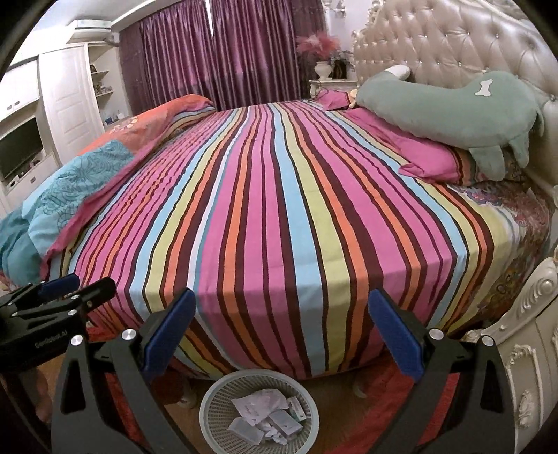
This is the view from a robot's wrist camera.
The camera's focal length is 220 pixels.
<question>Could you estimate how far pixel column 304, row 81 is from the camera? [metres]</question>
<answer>Its depth is about 2.241 metres.</answer>
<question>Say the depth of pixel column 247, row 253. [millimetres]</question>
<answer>It's about 296 millimetres away.</answer>
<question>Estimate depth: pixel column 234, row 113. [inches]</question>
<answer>That's 47.8 inches.</answer>
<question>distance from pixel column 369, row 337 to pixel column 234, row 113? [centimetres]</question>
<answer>The distance is about 137.9 centimetres.</answer>
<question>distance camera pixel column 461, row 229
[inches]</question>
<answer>The depth is 10.5 inches.</answer>
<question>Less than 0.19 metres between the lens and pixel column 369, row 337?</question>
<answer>no</answer>
